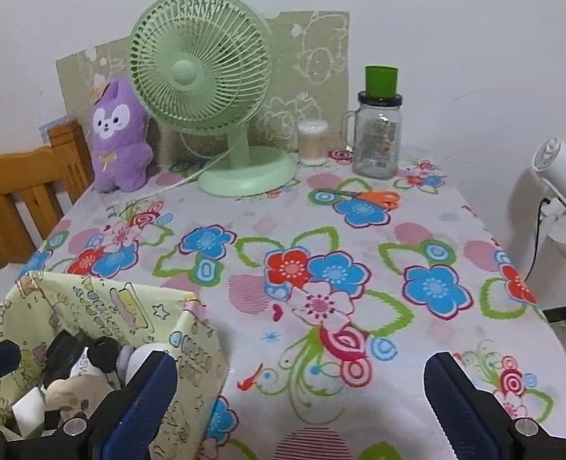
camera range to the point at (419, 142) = 66 cm.
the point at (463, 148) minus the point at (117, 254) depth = 23 cm.
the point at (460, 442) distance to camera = 7 cm.
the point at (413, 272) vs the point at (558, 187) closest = The point at (413, 272).
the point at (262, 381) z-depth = 27 cm.
